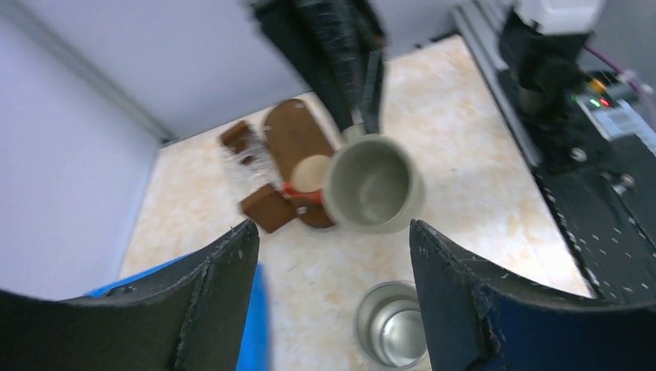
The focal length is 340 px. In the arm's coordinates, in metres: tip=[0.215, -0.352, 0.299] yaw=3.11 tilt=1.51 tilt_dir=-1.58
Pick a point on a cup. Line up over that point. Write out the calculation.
Cup: at (374, 188)
Spot straight below the gripper: (446, 346)
Error right in the image ~ -0.003 m
Error up in the image ~ 0.075 m
Image right, in the arm's axes = (cos(yaw), sin(yaw)) = (cos(3.11), sin(3.11)) = (-1.000, 0.032)
Image up, in the arm's axes = (-sin(yaw), cos(yaw)) = (-0.032, -1.000)
Move = error right * image right + error up * image up = -0.003 * (-1.000, 0.032) + 0.075 * (-0.032, -1.000) = (0.001, -0.075) m
New position = tip + move = (0.215, -0.352) + (0.001, -0.075) = (0.216, -0.427) m
Distance to move = sqrt(0.001**2 + (-0.075)**2) = 0.075 m
Already lined up (within 0.02 m)? 0.075 >= 0.02, so no
